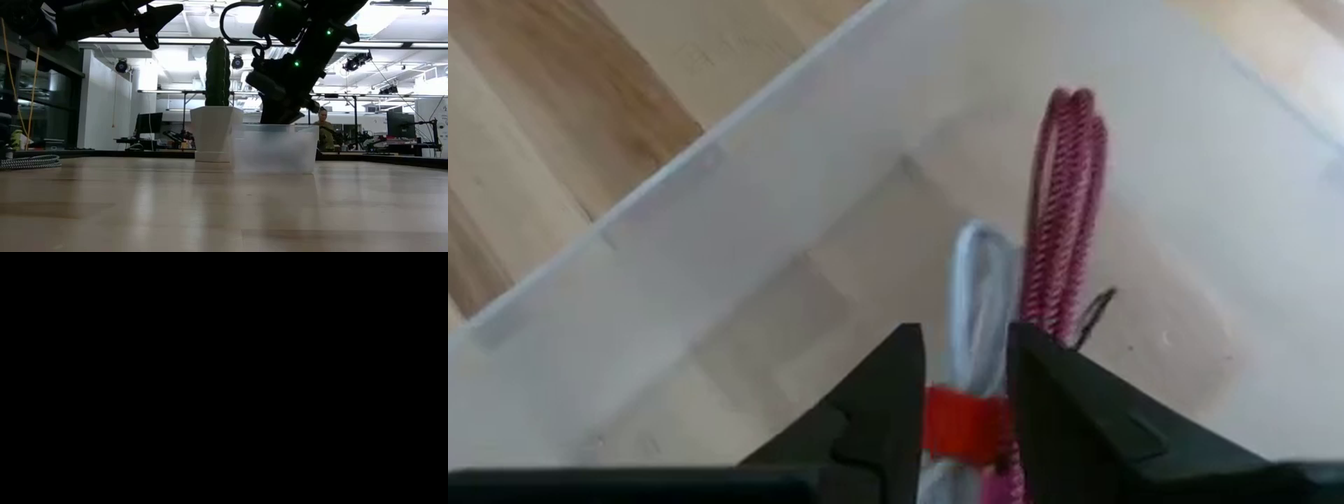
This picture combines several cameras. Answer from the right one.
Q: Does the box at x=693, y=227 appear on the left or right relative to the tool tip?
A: left
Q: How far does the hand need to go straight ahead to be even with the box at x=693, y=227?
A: 73 millimetres
